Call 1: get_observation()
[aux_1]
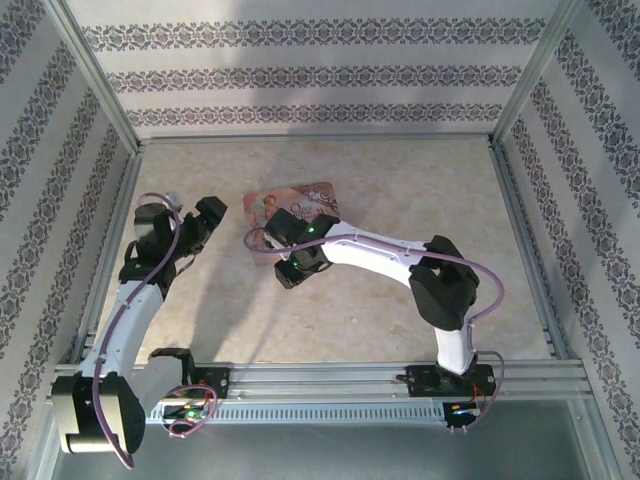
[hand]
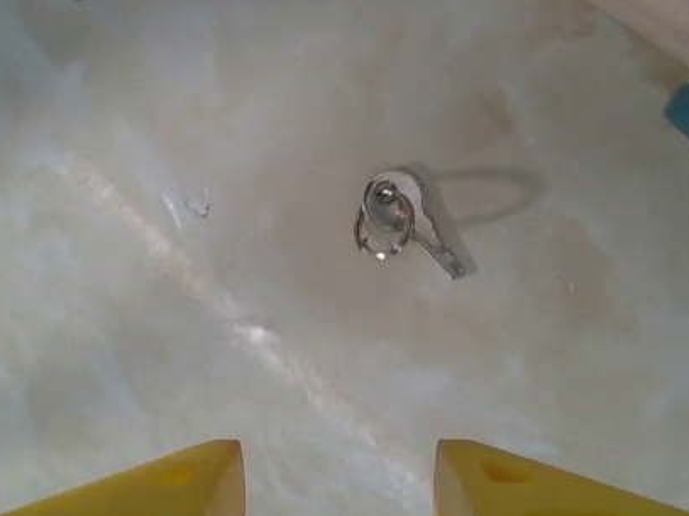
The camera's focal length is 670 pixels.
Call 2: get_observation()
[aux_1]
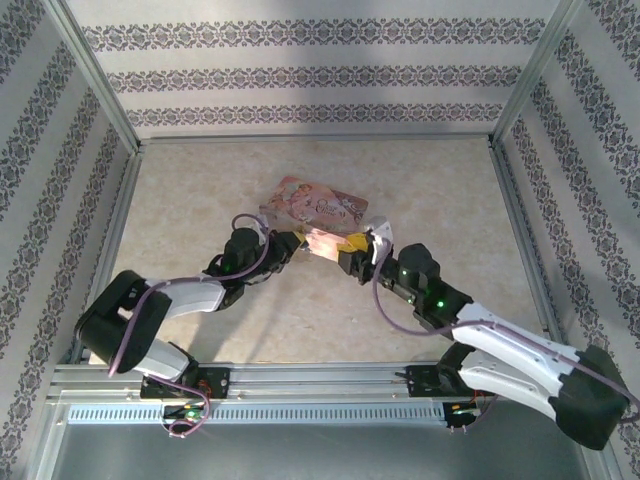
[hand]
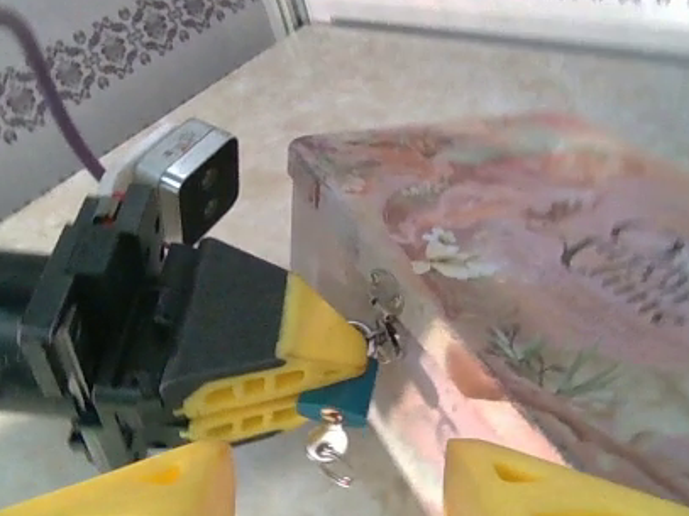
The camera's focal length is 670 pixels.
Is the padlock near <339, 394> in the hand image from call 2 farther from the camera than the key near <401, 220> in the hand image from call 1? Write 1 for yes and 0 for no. 1
